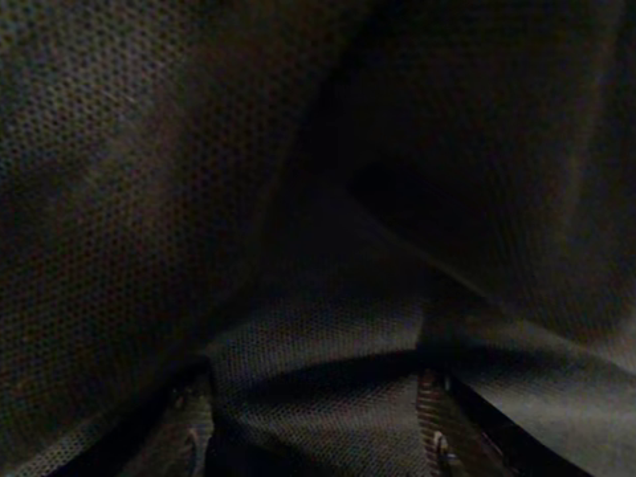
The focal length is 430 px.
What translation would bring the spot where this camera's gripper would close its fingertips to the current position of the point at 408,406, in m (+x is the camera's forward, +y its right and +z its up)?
(0.009, 0.024, -0.007)

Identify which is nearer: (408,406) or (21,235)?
(21,235)

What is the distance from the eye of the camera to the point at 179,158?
76mm

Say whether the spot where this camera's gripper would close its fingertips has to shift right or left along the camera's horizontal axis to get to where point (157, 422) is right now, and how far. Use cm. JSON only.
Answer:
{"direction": "left", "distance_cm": 2.4}

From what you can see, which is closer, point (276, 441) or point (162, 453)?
point (162, 453)

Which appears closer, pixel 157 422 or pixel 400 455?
pixel 157 422

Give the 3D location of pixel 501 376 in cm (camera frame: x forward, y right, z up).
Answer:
(10.4, 4.4, -3.4)

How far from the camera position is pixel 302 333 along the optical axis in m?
0.098

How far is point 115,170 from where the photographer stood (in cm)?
7.7

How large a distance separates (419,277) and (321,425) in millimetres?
44

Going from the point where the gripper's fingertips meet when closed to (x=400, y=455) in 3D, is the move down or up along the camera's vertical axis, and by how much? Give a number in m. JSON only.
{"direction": "down", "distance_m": 0.020}

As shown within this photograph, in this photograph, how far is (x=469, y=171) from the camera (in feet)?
0.283

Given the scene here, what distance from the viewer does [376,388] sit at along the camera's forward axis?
0.338 feet

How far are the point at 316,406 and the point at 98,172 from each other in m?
0.070

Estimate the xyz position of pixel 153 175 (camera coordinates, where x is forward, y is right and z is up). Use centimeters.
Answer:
(7.7, -3.0, 1.1)

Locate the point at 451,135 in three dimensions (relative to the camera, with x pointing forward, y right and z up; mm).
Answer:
(84, 26, 20)

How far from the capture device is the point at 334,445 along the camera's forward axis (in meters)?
0.106

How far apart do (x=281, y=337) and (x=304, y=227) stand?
0.026 m

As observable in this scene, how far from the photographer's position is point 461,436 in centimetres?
7.1

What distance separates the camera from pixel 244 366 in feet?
0.320

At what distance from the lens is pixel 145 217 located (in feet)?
0.257

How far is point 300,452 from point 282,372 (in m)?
0.023

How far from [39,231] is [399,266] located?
0.235ft

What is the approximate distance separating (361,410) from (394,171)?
5.8 centimetres

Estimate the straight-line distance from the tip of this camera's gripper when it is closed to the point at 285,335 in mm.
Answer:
13
